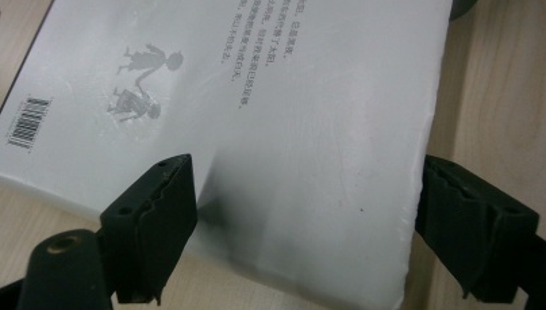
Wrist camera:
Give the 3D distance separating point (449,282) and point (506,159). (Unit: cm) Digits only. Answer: 5.2
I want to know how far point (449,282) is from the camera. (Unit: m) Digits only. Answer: 0.106
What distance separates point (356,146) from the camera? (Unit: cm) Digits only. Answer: 8.3
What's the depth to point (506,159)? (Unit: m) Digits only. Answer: 0.112
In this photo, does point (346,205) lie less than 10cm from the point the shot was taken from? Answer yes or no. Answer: yes
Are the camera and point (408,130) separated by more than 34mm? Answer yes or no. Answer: yes
